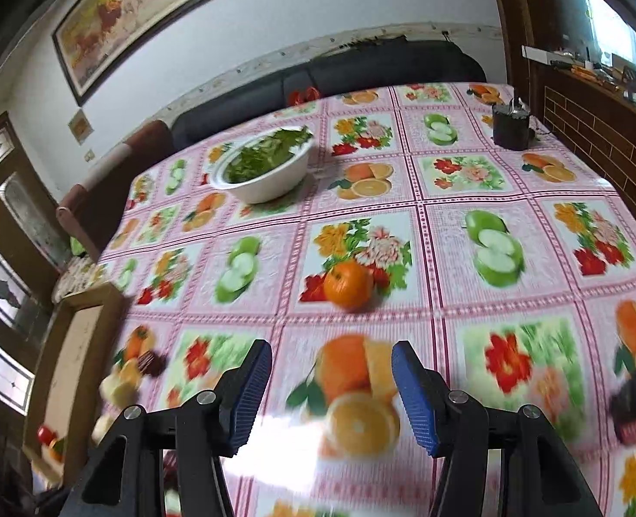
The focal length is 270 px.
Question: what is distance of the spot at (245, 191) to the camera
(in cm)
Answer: 30.5

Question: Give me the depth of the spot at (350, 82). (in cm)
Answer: 111.8

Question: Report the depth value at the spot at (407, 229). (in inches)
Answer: 9.3

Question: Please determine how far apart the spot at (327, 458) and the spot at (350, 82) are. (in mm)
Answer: 1418

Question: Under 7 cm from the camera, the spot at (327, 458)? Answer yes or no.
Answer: No

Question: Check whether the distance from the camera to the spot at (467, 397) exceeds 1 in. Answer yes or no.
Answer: Yes

